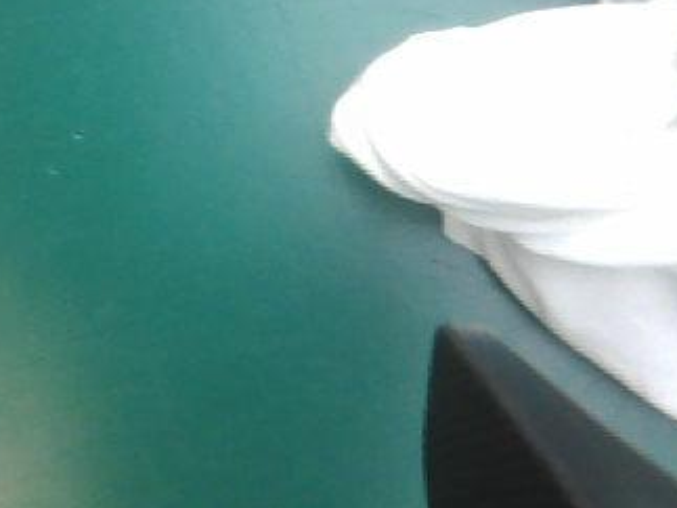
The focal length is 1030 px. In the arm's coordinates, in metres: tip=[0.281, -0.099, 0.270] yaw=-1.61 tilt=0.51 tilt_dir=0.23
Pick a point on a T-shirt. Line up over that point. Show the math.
T-shirt: pixel (640, 223)
Where the gripper would land: (296, 308)
Gap right in the image ≈ 0.091 m
Gap up in the image ≈ 0.022 m
Image right, in the arm's axes = (cos(yaw), sin(yaw)) = (cos(-1.61), sin(-1.61)) = (-0.039, -0.999)
Image up, in the arm's axes = (-sin(yaw), cos(yaw)) = (0.999, -0.039)
Move = gap right * image right + gap up * image up = 0.091 * (-0.039, -0.999) + 0.022 * (0.999, -0.039) = (0.018, -0.092) m
Goal = tip + move = (0.281, -0.099) + (0.018, -0.092) = (0.299, -0.191) m
Length of the move = sqrt(0.018^2 + (-0.092)^2) = 0.094 m
Lined up before the move (within 0.02 m)? 0.094 >= 0.02, so no
